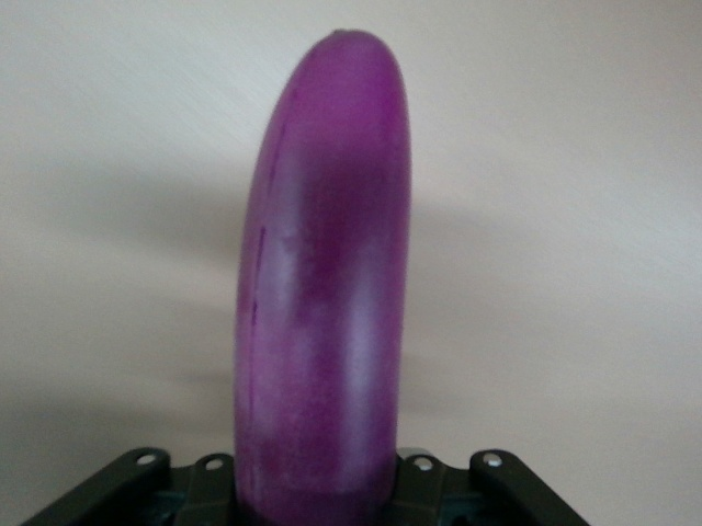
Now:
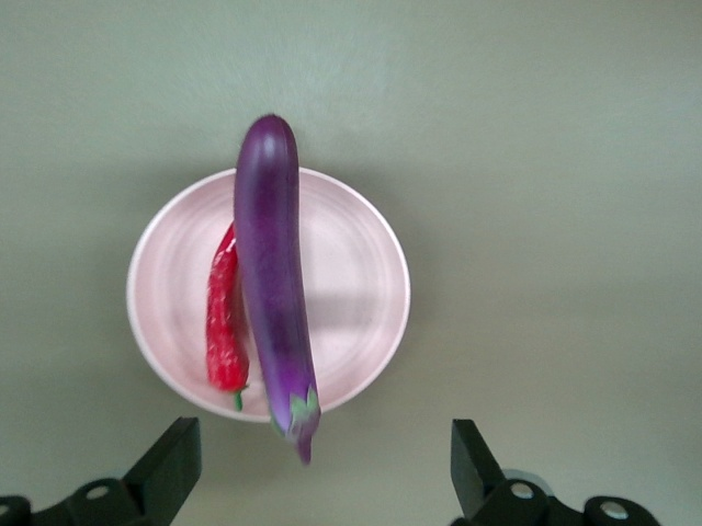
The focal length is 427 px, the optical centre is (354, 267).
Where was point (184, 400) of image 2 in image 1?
out of view
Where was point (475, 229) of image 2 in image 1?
[58, 291]
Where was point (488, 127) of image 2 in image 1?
[91, 100]
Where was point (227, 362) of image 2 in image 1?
out of view
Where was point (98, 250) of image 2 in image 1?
out of view
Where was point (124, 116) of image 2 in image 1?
out of view
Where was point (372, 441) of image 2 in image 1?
out of view
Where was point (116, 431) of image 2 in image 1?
out of view
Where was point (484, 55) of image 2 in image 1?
out of view
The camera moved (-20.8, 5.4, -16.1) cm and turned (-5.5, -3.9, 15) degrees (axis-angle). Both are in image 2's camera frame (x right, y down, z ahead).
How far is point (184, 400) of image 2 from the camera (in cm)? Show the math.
In image 1: out of view, so can't triangulate
Depth by eye ≈ 35.4 cm
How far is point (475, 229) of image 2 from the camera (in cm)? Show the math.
In image 1: (58, 291)
Lens distortion: small
Without the rotation = (58, 291) rotated by (5.5, 3.9, -15) degrees = (111, 319)
Parallax in x = 111 − 475 = -364 px
Pixels from centre = 111 − 354 = -243 px
Depth = (focal length × move right − pixels from centre × move ahead) ÷ parallax = (427 × (-20.8) − (-243) × (-16.1)) ÷ (-364) = (-8881.6 − 3912.3) ÷ (-364) = -12793.9 ÷ (-364) = 35.1 cm
